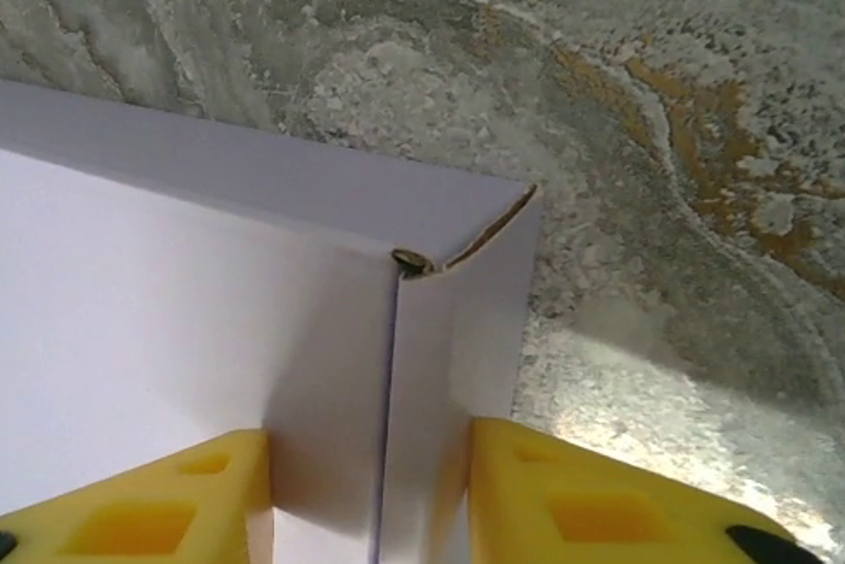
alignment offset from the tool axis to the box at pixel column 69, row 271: left: 46mm and up: 19mm
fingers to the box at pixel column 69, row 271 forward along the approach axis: 19mm
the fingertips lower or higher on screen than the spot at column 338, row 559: higher
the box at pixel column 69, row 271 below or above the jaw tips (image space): above
